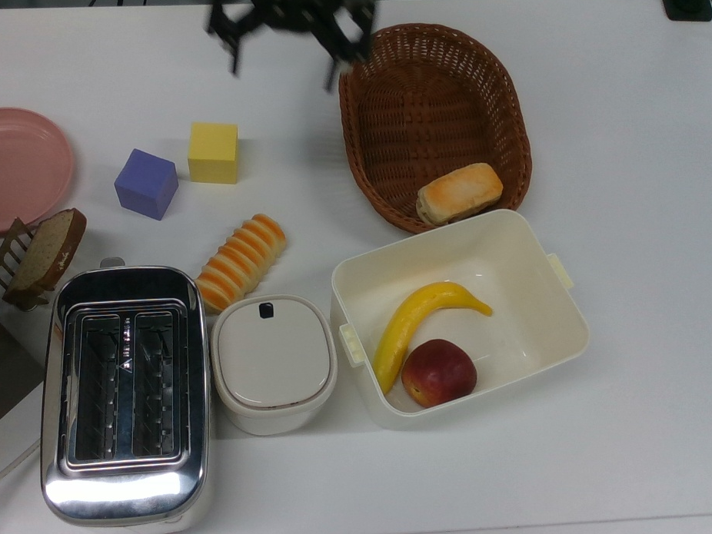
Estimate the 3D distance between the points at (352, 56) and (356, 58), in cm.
0.7
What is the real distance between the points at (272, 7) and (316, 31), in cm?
4.4
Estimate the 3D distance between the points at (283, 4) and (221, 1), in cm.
5.4
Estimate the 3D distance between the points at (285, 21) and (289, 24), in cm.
0.4
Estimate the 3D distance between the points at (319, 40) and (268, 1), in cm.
5.5
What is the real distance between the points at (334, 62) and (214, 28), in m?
0.11
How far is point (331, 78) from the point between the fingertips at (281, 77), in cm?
5.1
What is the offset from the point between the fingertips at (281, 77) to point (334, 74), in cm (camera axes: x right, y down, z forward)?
4.9, 0.4, -2.5
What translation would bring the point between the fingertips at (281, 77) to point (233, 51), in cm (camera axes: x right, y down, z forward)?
-4.5, -1.6, -3.1
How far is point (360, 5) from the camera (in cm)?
58.5
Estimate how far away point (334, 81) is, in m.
0.65
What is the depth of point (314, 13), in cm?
58.3
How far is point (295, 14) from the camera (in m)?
0.59
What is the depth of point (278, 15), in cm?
58.7
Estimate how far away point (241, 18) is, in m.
0.63
